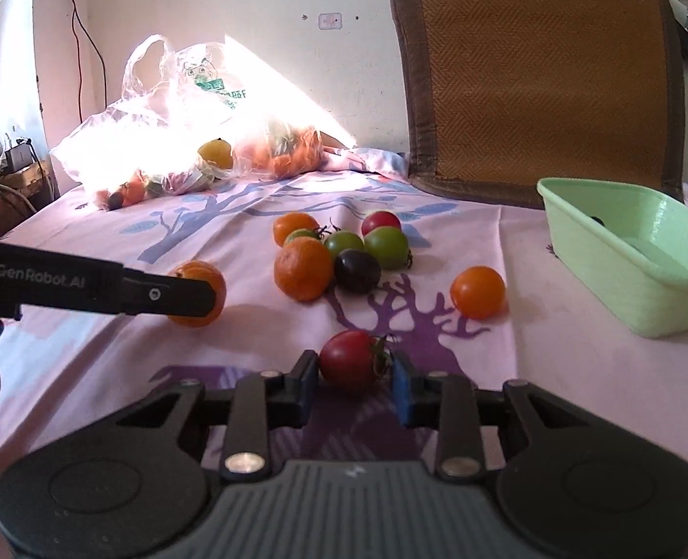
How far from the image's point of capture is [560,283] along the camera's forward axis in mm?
224

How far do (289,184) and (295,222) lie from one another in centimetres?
16.6

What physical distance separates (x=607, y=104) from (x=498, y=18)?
0.555 ft

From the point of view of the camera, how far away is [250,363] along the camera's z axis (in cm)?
17.9

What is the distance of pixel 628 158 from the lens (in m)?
0.340

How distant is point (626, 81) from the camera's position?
0.295 metres

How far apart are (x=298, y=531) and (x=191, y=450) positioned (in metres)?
0.038

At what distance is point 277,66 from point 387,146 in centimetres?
20.5

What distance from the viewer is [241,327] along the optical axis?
20.4 cm

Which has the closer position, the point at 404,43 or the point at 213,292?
the point at 213,292

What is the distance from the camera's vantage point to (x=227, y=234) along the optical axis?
307 mm

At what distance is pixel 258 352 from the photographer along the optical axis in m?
0.186

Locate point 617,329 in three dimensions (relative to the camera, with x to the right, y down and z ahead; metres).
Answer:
(0.167, 0.032, 0.177)

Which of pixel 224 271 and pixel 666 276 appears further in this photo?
pixel 224 271

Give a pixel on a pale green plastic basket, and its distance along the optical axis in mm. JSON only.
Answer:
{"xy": [655, 301], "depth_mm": 147}

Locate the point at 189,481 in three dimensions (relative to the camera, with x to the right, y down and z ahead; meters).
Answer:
(-0.026, 0.033, 0.050)

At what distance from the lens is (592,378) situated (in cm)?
15.1

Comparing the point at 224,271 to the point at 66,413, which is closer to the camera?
the point at 66,413
